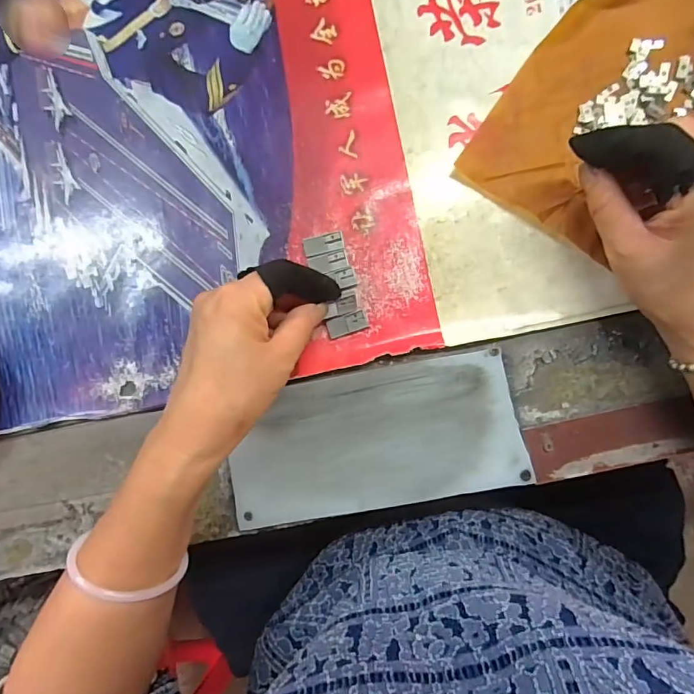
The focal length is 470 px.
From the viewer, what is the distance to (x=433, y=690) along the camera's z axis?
8.86 inches

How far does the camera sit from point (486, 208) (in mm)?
325

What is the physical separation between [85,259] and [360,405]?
9.10 inches

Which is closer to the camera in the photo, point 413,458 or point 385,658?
point 385,658

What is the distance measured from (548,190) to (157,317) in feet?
0.940

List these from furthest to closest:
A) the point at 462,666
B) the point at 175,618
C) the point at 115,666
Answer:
the point at 175,618
the point at 115,666
the point at 462,666

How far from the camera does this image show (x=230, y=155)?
0.339 m

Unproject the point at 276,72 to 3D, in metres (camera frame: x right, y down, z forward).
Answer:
(-0.051, -0.196, 0.336)

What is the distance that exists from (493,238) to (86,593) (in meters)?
0.325

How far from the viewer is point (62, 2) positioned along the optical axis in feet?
1.139

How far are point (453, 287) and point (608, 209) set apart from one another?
10.1 centimetres

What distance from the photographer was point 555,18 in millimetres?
320

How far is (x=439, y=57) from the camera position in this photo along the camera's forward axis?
329 millimetres

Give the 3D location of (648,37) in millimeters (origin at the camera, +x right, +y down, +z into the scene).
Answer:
(201, -207, 318)

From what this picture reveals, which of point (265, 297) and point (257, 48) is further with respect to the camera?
point (257, 48)

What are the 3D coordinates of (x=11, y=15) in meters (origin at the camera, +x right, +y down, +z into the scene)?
(-0.254, -0.251, 0.352)

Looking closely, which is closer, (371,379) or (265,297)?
(265,297)

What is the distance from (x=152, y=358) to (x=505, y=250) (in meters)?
0.261

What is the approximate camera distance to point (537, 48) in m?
0.319

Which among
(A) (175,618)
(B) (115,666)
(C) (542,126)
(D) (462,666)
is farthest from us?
(A) (175,618)

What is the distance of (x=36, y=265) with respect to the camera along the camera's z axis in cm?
35.1

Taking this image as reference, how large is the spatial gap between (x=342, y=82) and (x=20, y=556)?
1.385ft

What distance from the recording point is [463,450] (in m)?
0.320
